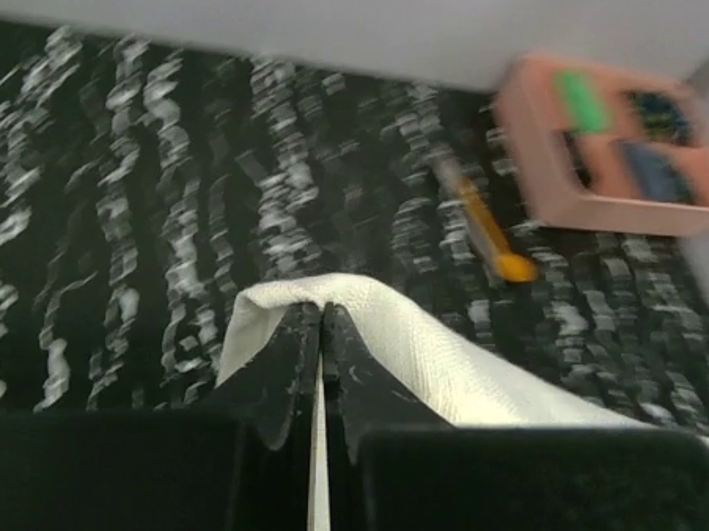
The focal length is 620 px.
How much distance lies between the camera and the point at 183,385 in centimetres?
53.0

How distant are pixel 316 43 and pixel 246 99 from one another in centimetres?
11.9

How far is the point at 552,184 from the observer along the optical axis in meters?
0.743

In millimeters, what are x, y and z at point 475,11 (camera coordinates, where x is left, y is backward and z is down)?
(-148, -741, -311)

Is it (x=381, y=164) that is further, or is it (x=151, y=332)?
(x=381, y=164)

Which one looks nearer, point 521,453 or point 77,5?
point 521,453

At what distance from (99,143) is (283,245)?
21.3 cm

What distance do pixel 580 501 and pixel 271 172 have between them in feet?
2.156

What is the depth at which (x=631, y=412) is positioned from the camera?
707 mm

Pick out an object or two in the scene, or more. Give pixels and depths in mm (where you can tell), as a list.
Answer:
- napkin (458, 365)
- table (66, 203): 564 mm

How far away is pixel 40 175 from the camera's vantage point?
1.857 feet

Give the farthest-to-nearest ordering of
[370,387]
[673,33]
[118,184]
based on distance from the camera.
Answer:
[673,33], [118,184], [370,387]

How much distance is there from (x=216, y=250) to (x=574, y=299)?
436 mm

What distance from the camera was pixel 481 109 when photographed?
861 millimetres

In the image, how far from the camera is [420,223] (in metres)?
0.718

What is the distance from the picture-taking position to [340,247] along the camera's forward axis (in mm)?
661

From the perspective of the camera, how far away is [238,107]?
0.696m

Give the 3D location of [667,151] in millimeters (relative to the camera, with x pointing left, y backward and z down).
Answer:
(-437, -859, -160)
